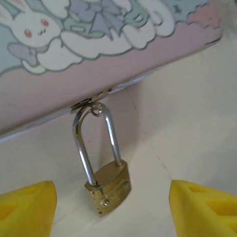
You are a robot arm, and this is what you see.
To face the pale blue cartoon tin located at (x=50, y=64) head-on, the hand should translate two centimetres left and six centimetres up.
